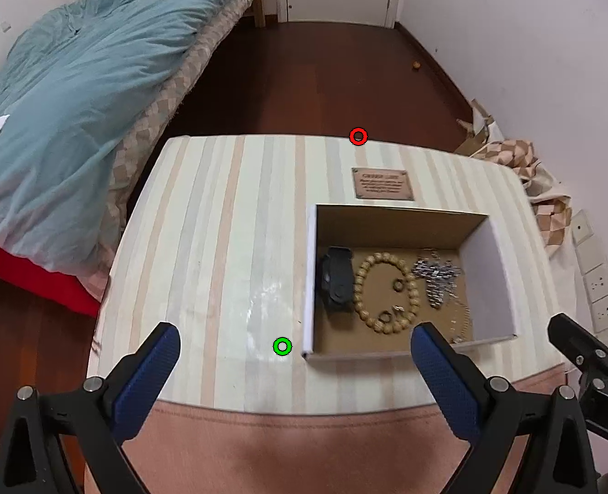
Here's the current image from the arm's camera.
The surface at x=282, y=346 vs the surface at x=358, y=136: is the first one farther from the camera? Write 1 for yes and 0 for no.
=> 0
